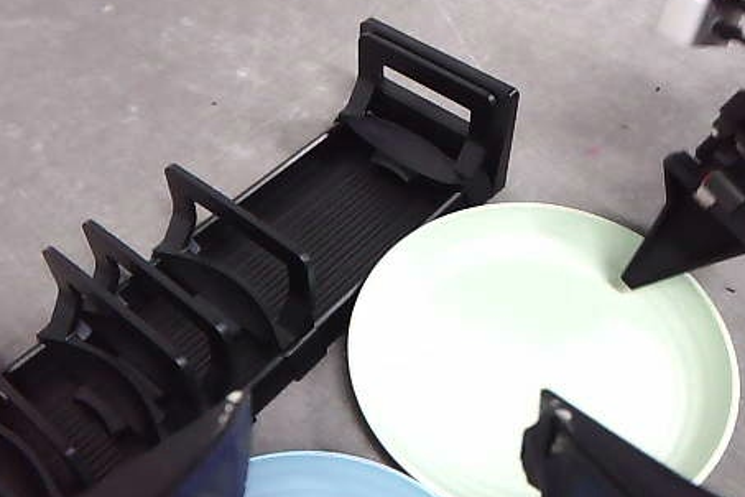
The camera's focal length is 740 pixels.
| the pale green plate at (515, 348) L-R distance from jaws | right: 6.8 cm |
